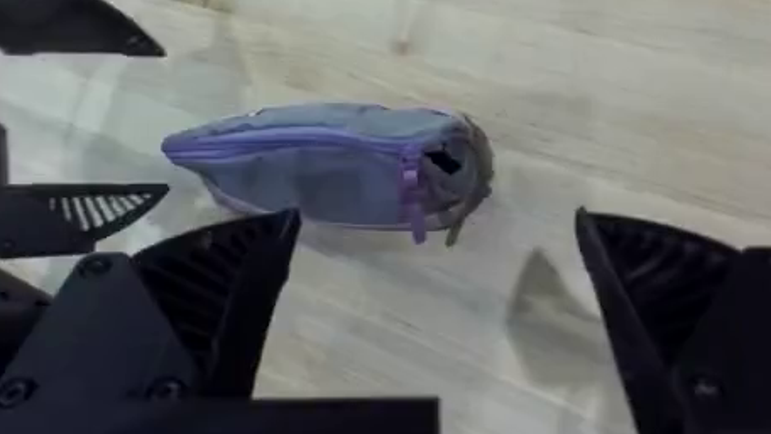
Longest side of the bag at x=377, y=168 — how long? Roughly is fine.

22 centimetres.

Distance of the bag at x=377, y=168 from the lens? Roughly is fine.

38 centimetres.

